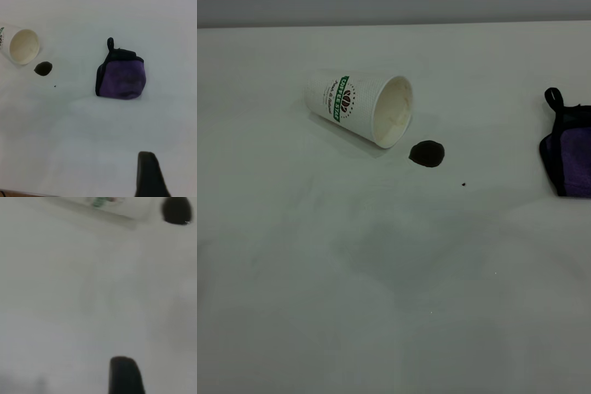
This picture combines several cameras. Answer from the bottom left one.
Looking through the camera, point [81, 329] is about 47.9cm away.
The direct distance between point [125, 334] and point [78, 387] works out to 8.4cm.
The camera is separated from point [78, 387] by 46.5cm.
Relative to the camera, point [128, 385] sits at a depth of 10.6cm.
